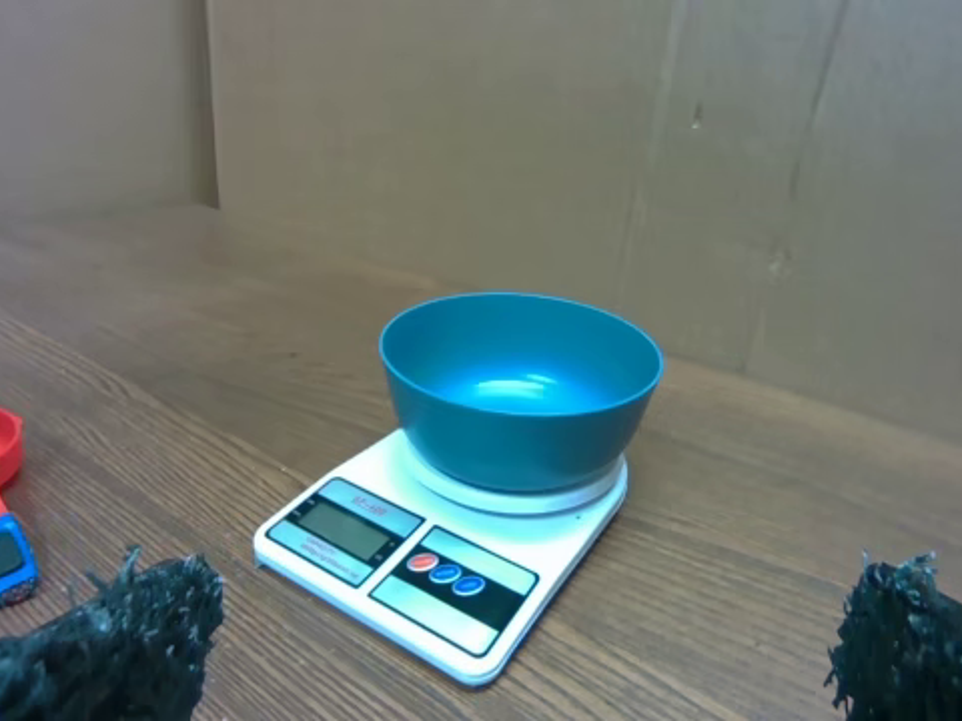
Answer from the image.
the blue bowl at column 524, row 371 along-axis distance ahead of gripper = 348 mm
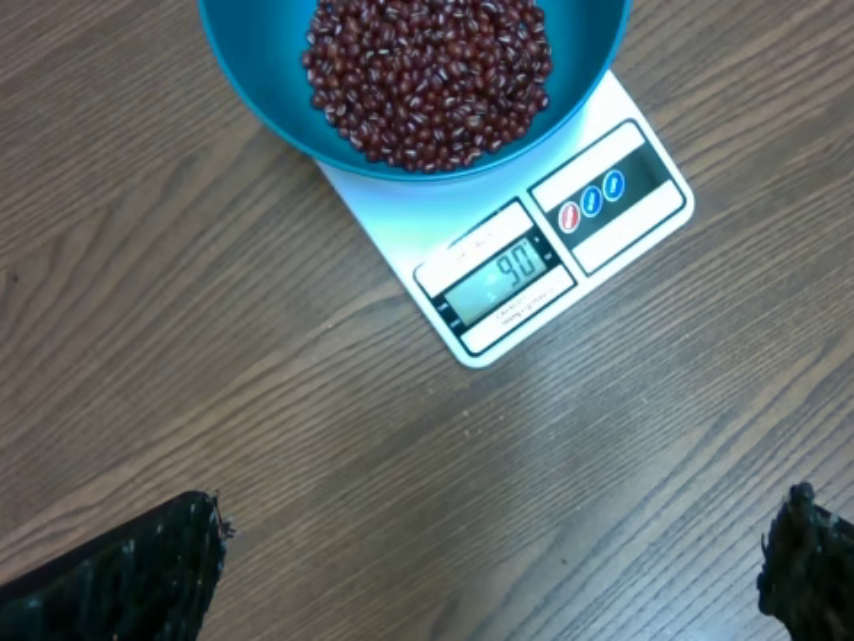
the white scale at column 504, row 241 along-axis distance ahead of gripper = 216 mm
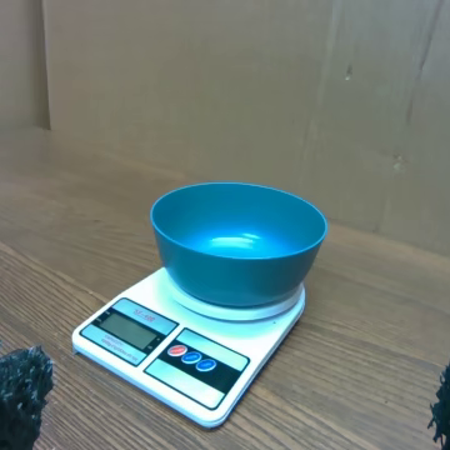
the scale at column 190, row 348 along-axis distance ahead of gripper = 191 mm
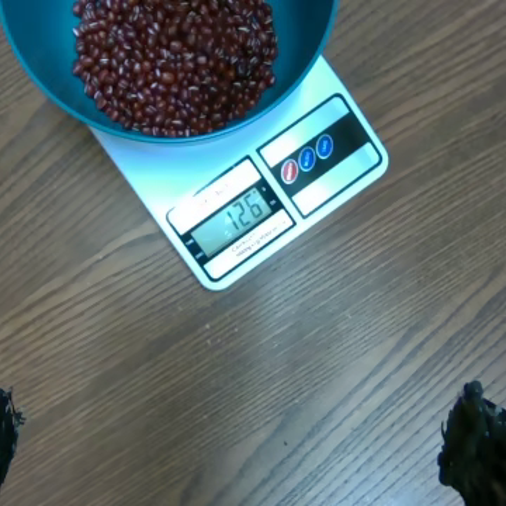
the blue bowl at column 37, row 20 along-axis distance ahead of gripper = 204 mm
